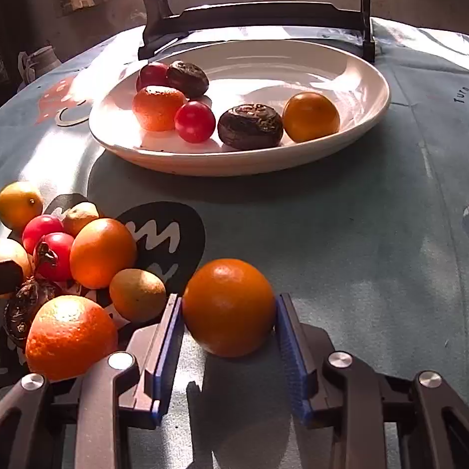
For my depth test, please say which of the dark wrinkled fruit and the darker orange is the farther object.
The farther one is the dark wrinkled fruit.

1.9 centimetres: is the darker orange wider than that?
yep

Can you tell me which is farther away, the bumpy mandarin or the white oval plate?
The white oval plate is further away.

